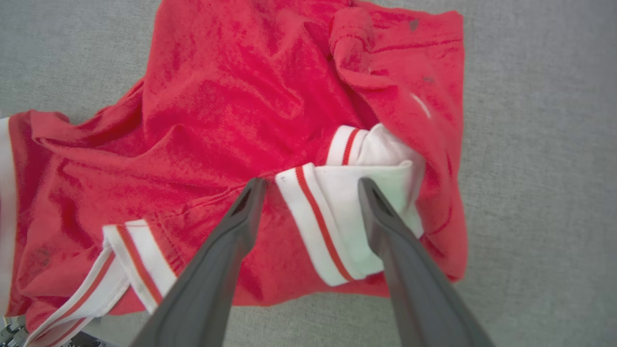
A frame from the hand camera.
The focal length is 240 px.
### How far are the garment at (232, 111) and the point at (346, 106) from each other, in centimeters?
7.3 cm

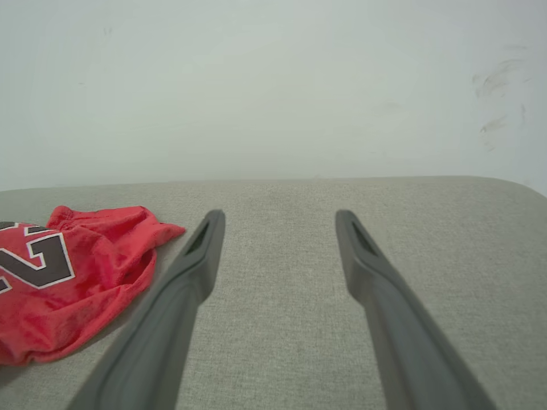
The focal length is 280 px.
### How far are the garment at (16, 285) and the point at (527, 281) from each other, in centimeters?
47.0 cm

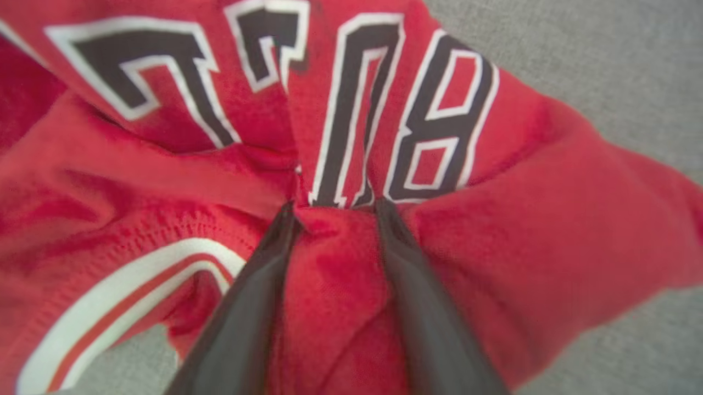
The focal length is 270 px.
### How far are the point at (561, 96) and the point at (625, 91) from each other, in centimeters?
2.2 cm

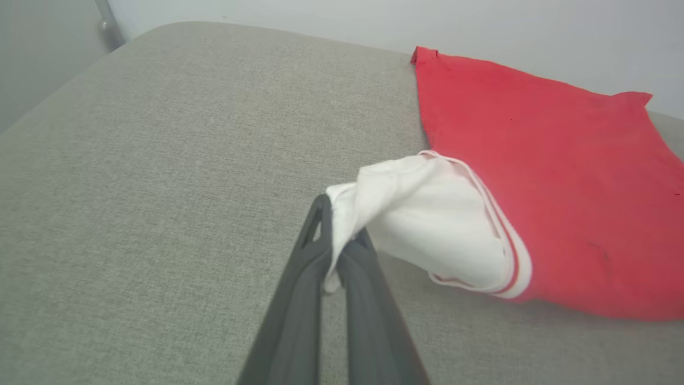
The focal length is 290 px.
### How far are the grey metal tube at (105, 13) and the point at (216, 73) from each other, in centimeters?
55.9 cm

